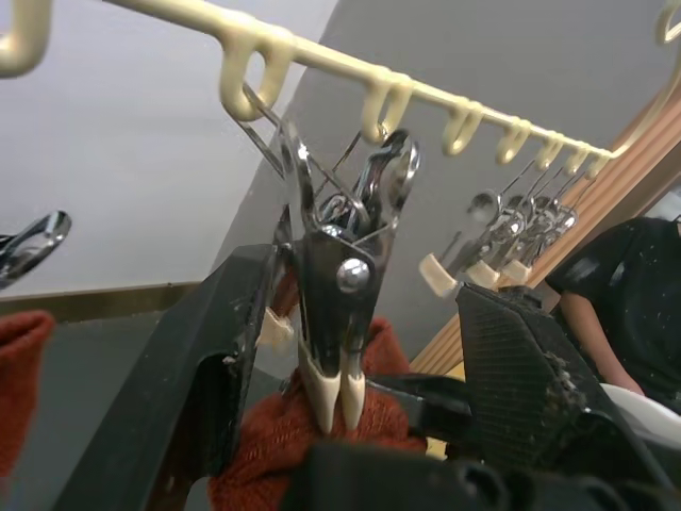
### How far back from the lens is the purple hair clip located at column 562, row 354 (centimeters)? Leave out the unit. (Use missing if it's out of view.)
missing

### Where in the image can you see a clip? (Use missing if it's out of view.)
column 341, row 309

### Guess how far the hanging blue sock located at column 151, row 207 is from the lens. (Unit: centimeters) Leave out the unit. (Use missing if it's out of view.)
missing

